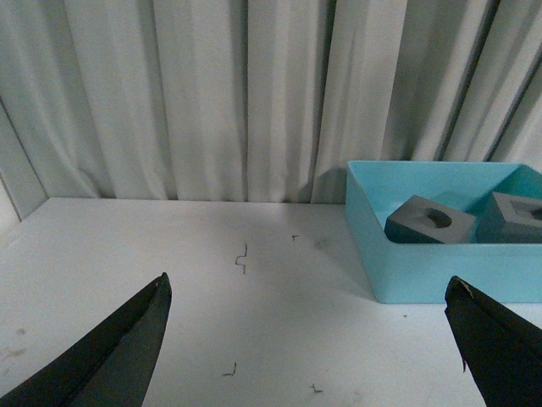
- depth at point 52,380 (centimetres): 6
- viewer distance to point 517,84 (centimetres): 51
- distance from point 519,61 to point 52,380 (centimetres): 64
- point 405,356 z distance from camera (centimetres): 37
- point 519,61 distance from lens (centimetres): 49
